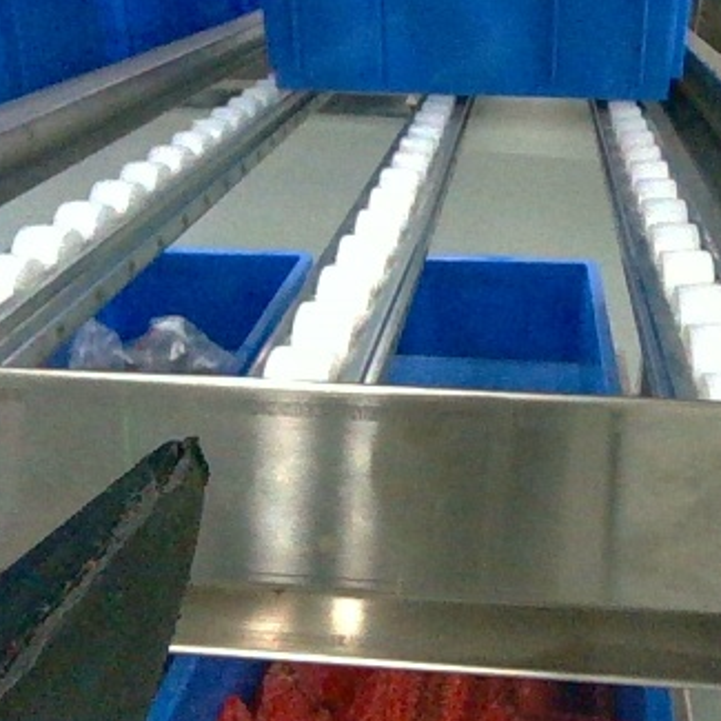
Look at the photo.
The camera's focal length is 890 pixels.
Centering the claw on the steel crossbar at (484, 489) means moving it 8 millimeters to the left and 104 millimeters down.
The distance separating the roller lanes at (384, 222) from the fingertips is 361 millimeters.
